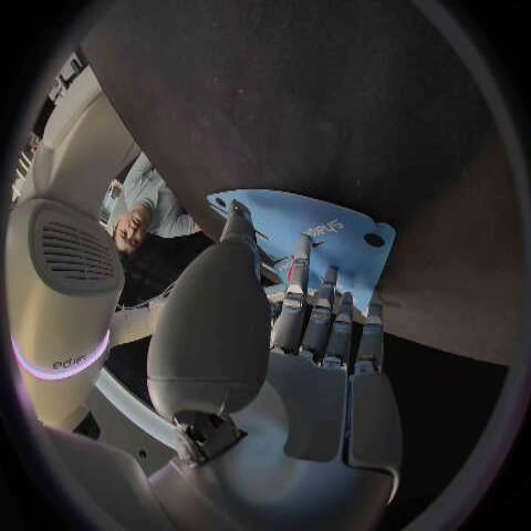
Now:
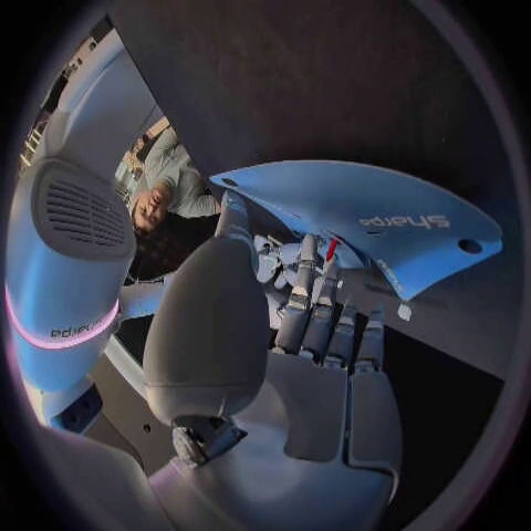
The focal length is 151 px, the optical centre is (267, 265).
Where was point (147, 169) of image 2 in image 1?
[126, 192]
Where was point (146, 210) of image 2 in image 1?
[127, 233]
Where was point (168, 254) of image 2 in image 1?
[150, 275]
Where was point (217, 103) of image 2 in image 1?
[191, 155]
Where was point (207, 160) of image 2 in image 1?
[185, 193]
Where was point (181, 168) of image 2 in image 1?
[160, 190]
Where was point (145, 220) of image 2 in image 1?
[126, 243]
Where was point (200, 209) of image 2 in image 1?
[180, 229]
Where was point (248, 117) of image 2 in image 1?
[216, 170]
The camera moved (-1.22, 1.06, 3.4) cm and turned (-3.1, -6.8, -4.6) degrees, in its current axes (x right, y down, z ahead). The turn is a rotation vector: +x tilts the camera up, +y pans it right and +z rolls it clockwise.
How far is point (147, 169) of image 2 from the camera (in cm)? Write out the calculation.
In image 1: (126, 192)
Lens distortion: too large to triangulate
Estimated depth ≈ 65.4 cm
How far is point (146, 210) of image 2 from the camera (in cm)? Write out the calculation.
In image 1: (127, 233)
Lens distortion: too large to triangulate
Estimated depth ≈ 62.6 cm
